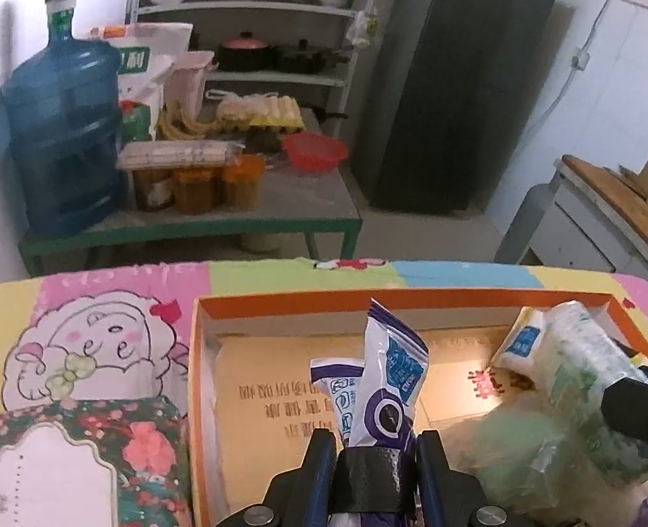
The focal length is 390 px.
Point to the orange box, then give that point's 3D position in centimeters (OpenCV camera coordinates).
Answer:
(286, 303), at (-1.9, 2.0, 19.4)

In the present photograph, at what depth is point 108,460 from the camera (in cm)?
9.2

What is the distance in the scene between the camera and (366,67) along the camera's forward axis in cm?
187.2

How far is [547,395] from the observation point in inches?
4.94

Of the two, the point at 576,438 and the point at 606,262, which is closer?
the point at 576,438

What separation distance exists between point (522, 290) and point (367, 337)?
0.153 metres

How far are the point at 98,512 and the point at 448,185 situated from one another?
2050mm

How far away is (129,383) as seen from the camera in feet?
0.568

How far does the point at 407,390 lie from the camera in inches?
4.54

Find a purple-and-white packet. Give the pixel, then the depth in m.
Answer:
[371, 521], 0.081 m

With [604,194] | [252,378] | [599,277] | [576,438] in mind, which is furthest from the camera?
[604,194]

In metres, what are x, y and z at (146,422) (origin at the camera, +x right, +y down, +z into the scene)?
(-0.058, 0.047, 0.107)

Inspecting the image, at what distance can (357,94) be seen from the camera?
6.437 feet

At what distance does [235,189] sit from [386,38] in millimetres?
1450

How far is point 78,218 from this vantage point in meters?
0.731

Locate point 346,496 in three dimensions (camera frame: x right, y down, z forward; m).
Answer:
(0.004, 0.059, 0.088)

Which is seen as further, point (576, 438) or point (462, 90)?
point (462, 90)

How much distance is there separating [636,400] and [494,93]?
1.891m

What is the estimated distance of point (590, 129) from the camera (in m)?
1.370
